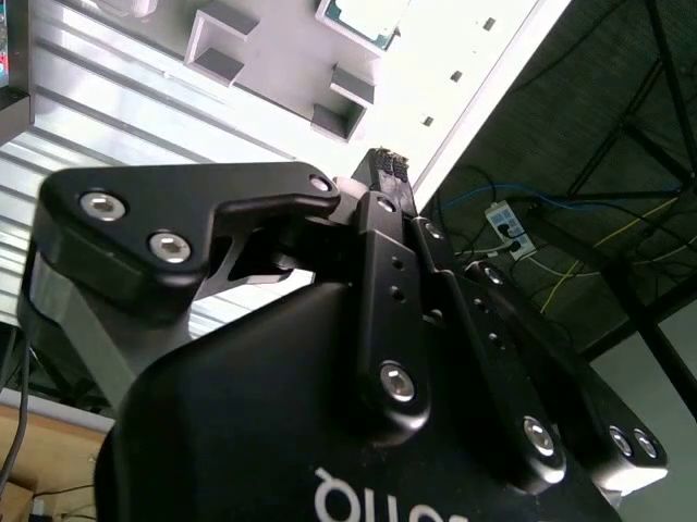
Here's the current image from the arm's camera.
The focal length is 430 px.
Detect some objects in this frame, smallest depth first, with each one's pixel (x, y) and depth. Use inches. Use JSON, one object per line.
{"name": "black metal frame", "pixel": [664, 63], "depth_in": 35.7}
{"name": "black metal frame", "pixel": [677, 298], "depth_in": 43.1}
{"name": "black metal frame", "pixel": [643, 320], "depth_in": 46.6}
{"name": "white power strip", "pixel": [498, 213], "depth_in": 52.3}

